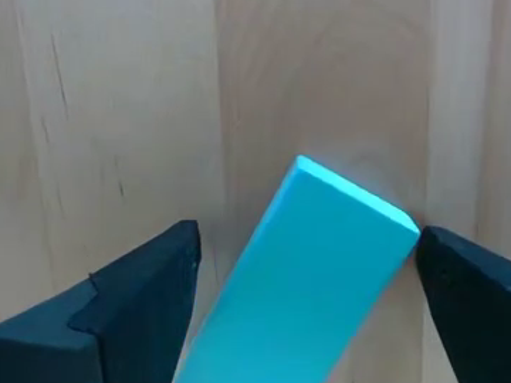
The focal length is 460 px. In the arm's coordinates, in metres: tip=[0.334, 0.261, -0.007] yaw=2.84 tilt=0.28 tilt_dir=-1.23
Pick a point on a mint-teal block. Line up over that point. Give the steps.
Mint-teal block: pixel (300, 288)
Going straight down, the gripper lands at: (311, 245)
Offset right in the image ≈ -0.001 m
Offset up in the image ≈ -0.006 m
Image right, in the arm's axes = (cos(yaw), sin(yaw)) = (cos(2.84), sin(2.84)) = (-0.955, 0.297)
Image up, in the arm's axes = (-sin(yaw), cos(yaw)) = (-0.297, -0.955)
Move = offset right * image right + offset up * image up = -0.001 * (-0.955, 0.297) + (-0.006) * (-0.297, -0.955) = (0.003, 0.005) m
Goal = tip + move = (0.334, 0.261) + (0.003, 0.005) = (0.337, 0.266) m
Length of the move = sqrt(0.003^2 + 0.005^2) = 0.006 m
Lined up before moving (within 0.02 m)? 0.006 < 0.02, so yes
